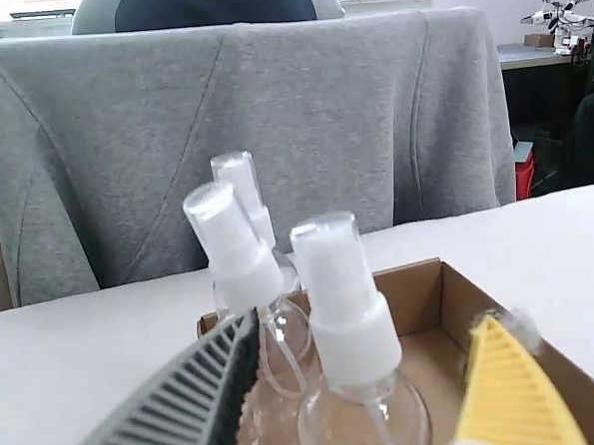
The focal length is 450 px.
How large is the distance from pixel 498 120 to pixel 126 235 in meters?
0.424

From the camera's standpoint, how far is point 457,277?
0.895 feet

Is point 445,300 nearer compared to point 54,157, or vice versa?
point 445,300

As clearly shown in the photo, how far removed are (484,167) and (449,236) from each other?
130 mm

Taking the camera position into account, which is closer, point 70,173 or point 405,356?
point 405,356

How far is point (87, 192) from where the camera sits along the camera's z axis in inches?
16.15

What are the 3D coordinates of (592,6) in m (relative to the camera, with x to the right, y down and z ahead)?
(1.346, -0.984, 2.051)

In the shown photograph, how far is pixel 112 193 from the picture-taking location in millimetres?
408

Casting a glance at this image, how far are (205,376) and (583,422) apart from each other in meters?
0.186

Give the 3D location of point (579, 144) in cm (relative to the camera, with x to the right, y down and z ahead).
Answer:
(99.7, -27.7, 160.0)

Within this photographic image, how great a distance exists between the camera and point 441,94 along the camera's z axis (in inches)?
18.92

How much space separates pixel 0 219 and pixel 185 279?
0.556 feet

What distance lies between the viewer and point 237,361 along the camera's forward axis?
10.2 cm

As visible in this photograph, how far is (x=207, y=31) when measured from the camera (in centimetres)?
35.7

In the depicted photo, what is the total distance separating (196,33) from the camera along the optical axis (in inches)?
13.99

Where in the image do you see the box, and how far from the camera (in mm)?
[429,296], 294 mm

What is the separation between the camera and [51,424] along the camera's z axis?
0.271 metres

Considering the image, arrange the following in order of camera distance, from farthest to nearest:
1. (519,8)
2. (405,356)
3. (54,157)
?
(519,8) > (54,157) > (405,356)
